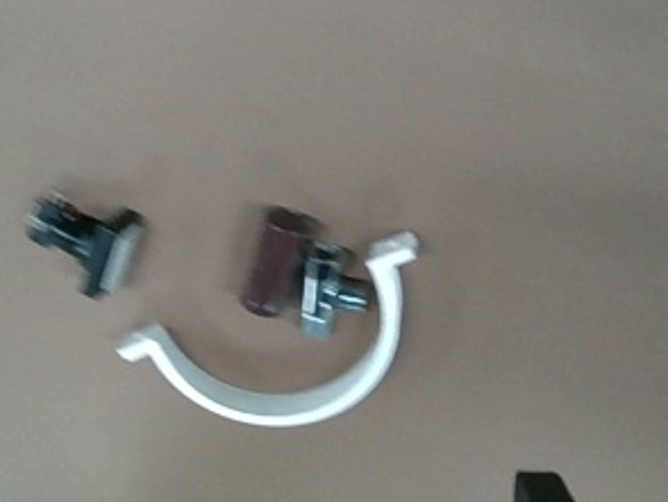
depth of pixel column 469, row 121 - 50 centimeters
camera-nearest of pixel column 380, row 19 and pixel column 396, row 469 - pixel column 380, row 19
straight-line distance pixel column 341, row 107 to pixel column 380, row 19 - 6 centimeters
